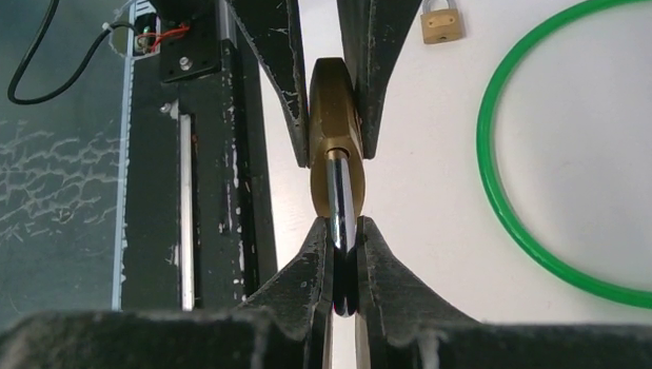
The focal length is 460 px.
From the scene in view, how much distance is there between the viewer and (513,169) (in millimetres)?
375

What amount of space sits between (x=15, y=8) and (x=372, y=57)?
68.4cm

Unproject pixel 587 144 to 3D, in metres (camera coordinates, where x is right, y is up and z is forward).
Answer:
(0.219, 0.033, 0.365)

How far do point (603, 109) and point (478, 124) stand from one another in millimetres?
106

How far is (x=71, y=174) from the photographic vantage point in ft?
1.614

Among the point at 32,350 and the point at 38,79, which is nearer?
the point at 32,350

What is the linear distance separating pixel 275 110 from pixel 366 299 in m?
0.393

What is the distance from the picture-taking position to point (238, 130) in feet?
1.517

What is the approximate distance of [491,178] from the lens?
1.210 ft

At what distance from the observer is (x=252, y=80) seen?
0.490 meters

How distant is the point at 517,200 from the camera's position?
14.35 inches

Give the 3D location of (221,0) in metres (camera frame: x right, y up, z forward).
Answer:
(-0.120, 0.213, 0.528)

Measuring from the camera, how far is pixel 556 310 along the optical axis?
32.8 centimetres

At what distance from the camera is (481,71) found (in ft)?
1.364

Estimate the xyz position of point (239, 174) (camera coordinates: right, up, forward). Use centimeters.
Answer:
(-8.2, 1.0, 44.2)

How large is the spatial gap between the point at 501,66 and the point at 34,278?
489mm

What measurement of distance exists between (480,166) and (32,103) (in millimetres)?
466

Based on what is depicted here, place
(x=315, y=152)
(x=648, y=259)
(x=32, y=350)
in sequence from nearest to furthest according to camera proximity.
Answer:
(x=32, y=350) → (x=315, y=152) → (x=648, y=259)

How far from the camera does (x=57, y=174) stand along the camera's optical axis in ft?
1.631

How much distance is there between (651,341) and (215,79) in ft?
1.623

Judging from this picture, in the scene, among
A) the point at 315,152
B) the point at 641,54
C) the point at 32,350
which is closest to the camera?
the point at 32,350

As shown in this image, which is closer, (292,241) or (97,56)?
(292,241)

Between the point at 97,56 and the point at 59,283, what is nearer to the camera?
the point at 59,283
